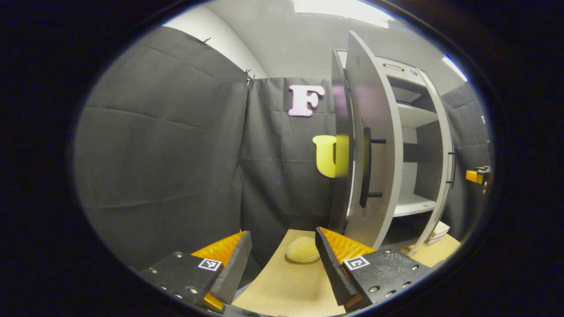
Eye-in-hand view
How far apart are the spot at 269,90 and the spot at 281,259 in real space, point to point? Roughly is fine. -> 54 inches
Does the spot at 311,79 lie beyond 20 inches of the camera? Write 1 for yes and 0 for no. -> 1
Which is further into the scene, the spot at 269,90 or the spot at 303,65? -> The spot at 303,65
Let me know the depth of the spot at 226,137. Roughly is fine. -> 34 inches
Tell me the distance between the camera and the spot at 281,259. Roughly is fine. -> 21 inches
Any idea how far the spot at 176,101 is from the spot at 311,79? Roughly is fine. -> 44 inches
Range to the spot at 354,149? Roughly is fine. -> 16 inches
